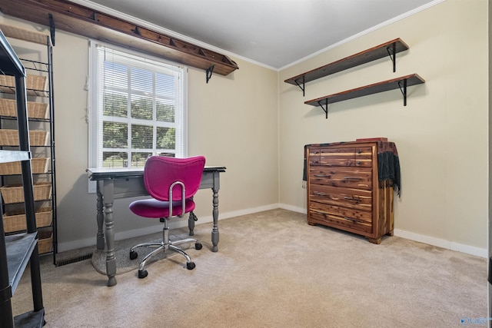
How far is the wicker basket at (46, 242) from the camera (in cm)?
195.4
